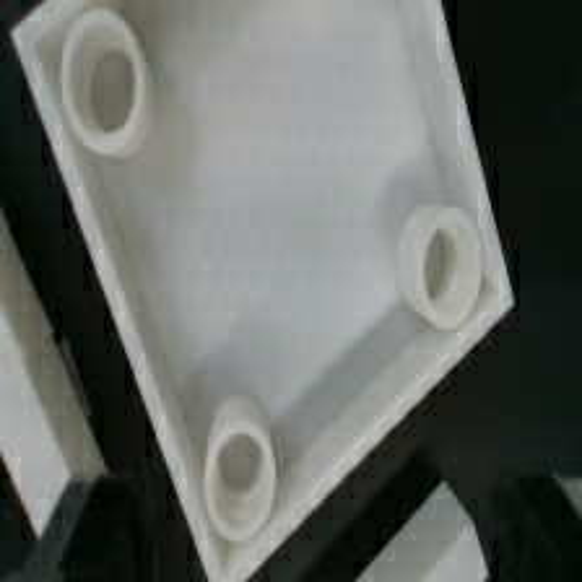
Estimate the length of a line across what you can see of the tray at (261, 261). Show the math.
Real span ≈ 17.2 cm
Edges: (110, 303), (479, 169)
Apparent span = √((479 - 110)² + (303 - 169)²) = 393 px
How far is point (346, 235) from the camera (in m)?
0.216
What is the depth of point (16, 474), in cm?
17.7
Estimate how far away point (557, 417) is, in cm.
24.8
